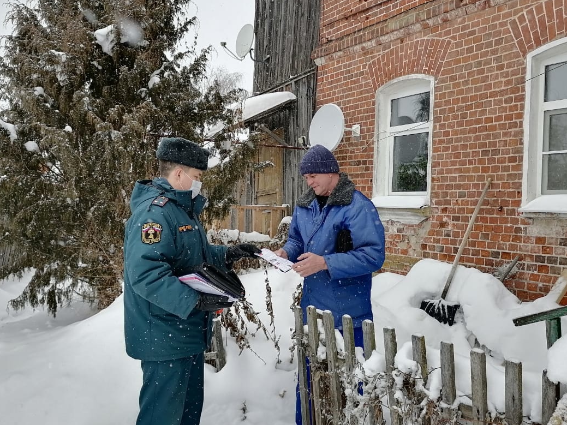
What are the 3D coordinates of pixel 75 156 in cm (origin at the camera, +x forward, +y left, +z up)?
(484, 241, 65)

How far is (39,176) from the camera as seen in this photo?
5203mm

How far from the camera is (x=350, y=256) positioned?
2.58 m

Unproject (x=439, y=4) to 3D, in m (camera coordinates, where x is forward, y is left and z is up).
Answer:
(5.07, -1.84, 2.46)

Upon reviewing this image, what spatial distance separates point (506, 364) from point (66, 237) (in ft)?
17.0

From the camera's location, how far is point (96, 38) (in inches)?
207

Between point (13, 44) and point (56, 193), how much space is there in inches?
81.1

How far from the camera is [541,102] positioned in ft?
14.5

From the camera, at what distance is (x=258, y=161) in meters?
9.08

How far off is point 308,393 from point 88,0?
5.61 m

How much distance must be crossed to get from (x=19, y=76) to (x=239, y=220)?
5.18 m

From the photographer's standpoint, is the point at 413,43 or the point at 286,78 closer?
the point at 413,43

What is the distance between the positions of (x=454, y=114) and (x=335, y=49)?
7.37ft

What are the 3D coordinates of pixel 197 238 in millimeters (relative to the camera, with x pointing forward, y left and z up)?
(2465, 502, -148)

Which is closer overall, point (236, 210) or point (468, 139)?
point (468, 139)

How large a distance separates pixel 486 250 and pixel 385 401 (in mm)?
2744

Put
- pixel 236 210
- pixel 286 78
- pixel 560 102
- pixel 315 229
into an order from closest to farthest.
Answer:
pixel 315 229, pixel 560 102, pixel 286 78, pixel 236 210

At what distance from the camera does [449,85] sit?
506 cm

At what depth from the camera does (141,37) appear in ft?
17.8

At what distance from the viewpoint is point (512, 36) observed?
452 centimetres

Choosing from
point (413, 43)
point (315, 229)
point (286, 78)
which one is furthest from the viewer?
point (286, 78)

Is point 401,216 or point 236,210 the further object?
point 236,210

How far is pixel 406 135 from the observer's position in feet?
18.8
